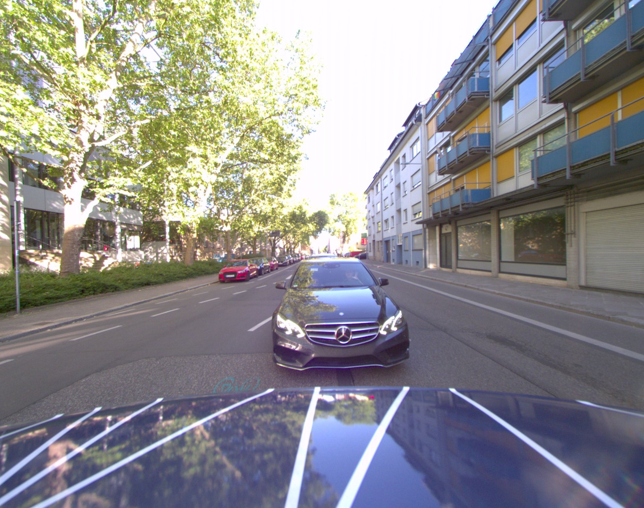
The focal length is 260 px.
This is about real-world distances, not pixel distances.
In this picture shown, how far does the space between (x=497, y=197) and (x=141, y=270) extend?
62.6ft

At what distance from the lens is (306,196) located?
37.4m

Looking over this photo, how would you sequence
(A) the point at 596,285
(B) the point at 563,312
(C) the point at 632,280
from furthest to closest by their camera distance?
(A) the point at 596,285 → (C) the point at 632,280 → (B) the point at 563,312

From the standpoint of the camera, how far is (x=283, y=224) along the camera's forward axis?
46308 millimetres

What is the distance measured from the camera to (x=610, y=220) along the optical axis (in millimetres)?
8052

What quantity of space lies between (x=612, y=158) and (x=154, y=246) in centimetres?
4748

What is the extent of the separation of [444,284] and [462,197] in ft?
14.7

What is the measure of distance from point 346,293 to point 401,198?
2561 centimetres

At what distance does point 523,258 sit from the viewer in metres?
16.9

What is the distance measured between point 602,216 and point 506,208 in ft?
13.6

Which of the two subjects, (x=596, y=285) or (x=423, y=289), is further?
(x=423, y=289)

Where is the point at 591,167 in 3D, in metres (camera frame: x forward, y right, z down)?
(7.22, 7.27, -2.32)

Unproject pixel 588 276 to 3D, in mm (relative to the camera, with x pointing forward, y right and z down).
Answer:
(8711, 8716, 734)

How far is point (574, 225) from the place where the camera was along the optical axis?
906 centimetres

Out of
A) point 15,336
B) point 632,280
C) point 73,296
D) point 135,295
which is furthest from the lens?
point 135,295

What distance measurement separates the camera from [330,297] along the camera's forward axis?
4.32 meters

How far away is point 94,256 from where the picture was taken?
19232 mm

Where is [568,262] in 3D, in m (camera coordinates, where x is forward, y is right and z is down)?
(9.24, 8.54, 0.28)

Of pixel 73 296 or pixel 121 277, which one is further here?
pixel 121 277

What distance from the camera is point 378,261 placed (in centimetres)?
3908

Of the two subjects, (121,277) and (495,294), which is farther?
(121,277)

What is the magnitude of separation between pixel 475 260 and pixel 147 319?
17650 millimetres

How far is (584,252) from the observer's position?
8.85 m
